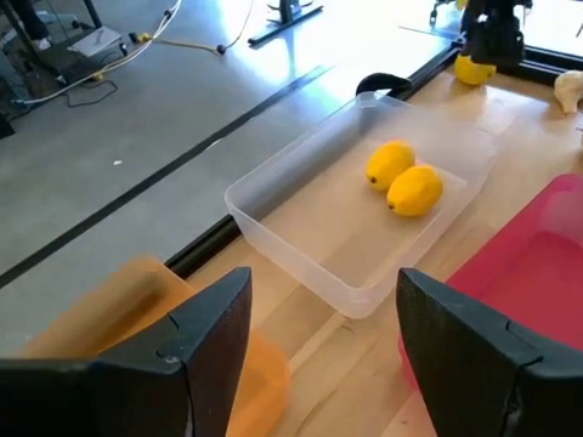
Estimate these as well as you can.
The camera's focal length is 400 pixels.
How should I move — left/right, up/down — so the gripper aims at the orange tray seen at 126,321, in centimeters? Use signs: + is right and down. (-16.4, 16.2)
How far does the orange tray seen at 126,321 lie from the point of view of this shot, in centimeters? 37.6
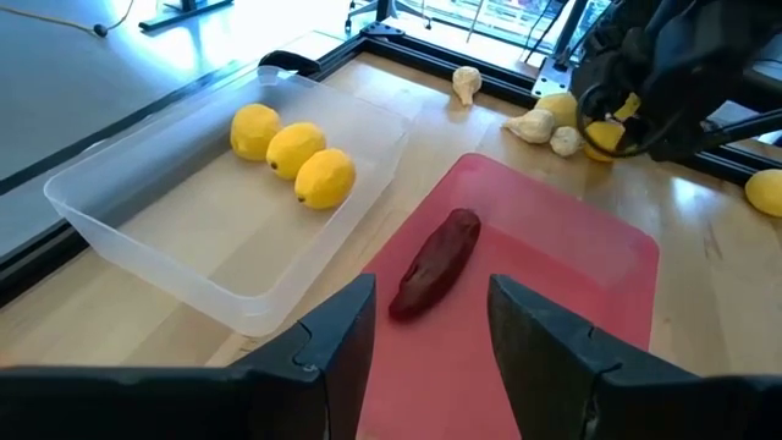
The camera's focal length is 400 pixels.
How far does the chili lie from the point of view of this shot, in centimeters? 32.5
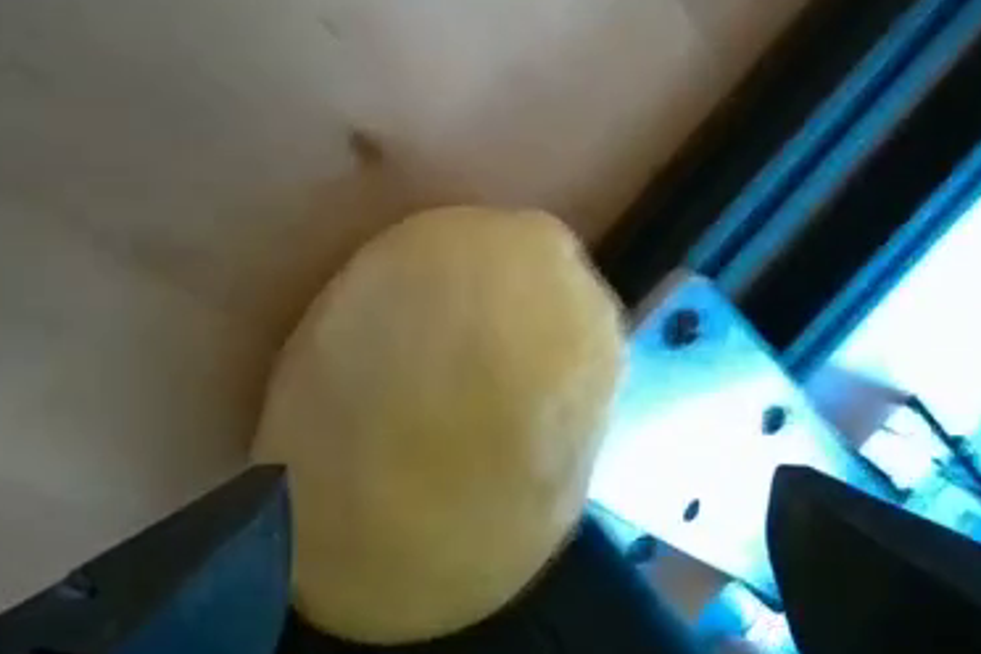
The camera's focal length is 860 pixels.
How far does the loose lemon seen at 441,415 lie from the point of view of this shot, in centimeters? 12.6
